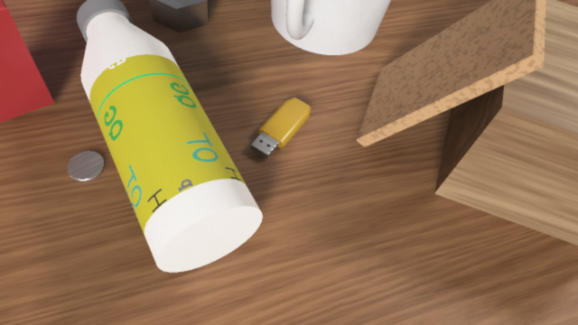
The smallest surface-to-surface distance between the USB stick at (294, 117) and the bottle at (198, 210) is 25 millimeters.
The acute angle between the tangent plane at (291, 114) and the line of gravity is 90°.
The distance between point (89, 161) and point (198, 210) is 98 millimeters.
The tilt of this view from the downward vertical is 34°.
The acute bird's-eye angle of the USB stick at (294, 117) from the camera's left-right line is 57°.
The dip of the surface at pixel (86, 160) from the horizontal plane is 0°.
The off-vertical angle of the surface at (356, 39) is 5°.
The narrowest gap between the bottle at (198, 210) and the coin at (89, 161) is 13 millimeters.
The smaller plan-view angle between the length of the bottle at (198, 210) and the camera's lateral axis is 61°.
